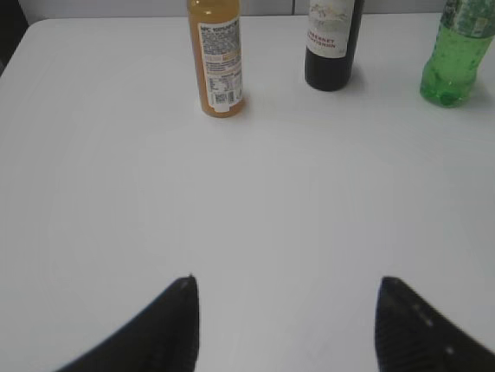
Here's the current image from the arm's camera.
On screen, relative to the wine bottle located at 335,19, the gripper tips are lower.
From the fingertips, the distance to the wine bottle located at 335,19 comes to 0.412 m.
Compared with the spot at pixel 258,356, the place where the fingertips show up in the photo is higher.
